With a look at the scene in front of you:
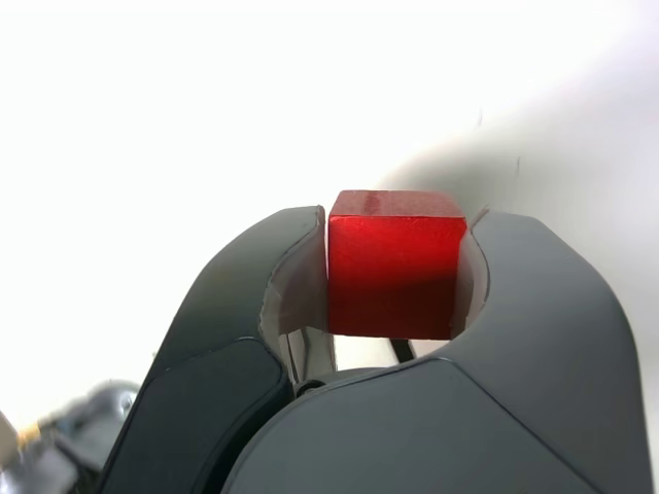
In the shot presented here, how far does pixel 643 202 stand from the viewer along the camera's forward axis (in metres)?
0.287

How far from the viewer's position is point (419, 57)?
0.275m

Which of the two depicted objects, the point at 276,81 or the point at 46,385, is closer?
the point at 276,81

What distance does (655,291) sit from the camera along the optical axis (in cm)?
30.9

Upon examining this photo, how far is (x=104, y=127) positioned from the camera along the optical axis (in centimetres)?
32.9

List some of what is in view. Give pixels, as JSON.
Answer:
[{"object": "red cube", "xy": [393, 263]}]

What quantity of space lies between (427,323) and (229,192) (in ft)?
0.821

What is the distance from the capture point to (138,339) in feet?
1.321

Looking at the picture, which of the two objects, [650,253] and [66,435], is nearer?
[650,253]

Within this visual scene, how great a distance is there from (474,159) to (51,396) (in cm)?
50.6

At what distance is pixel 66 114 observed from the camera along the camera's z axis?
0.330 metres

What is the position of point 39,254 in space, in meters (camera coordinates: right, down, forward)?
(-0.277, 0.007, 0.385)

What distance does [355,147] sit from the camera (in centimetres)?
30.4

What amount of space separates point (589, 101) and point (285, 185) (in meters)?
0.223

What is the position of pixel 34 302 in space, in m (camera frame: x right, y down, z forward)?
(-0.298, 0.056, 0.407)

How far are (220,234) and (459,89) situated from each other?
22.0cm

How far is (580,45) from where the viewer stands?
25.8 cm

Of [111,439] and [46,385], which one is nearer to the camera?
[111,439]
